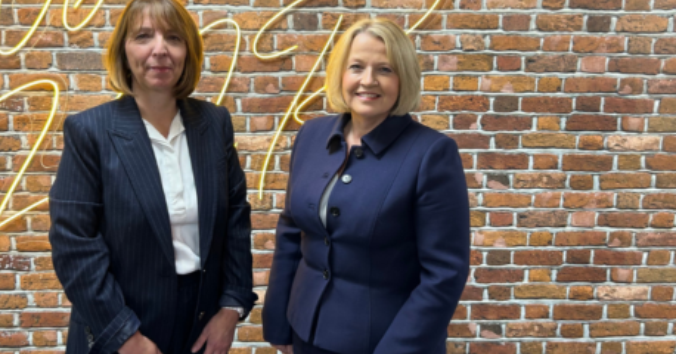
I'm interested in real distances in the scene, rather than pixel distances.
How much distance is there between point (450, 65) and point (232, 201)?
1.27 metres

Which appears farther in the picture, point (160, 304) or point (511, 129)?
point (511, 129)

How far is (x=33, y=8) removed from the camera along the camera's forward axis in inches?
87.2

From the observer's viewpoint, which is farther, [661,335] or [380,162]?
[661,335]

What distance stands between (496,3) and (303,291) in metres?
1.59

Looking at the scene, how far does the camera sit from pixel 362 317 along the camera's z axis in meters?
1.41

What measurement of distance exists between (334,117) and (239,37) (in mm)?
903

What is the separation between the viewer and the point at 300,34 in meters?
2.36

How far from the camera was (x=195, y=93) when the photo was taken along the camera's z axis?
236 cm

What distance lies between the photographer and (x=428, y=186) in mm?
1344

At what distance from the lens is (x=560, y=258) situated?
2566mm

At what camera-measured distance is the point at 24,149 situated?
226cm

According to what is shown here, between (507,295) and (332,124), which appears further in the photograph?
(507,295)

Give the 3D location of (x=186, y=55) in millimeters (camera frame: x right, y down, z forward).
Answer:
(-416, -334, 1477)

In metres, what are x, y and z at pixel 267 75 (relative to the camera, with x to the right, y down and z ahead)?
(-0.31, -0.44, 2.37)

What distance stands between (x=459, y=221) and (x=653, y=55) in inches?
66.5

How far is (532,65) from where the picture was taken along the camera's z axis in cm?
245

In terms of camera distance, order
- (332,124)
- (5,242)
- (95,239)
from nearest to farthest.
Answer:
(95,239) < (332,124) < (5,242)

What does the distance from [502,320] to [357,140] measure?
1.50 m

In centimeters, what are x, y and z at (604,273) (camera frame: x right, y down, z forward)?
(123, 45, 259)

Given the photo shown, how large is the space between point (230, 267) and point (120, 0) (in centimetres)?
135

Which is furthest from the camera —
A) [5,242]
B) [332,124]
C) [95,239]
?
[5,242]

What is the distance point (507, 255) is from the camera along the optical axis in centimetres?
254
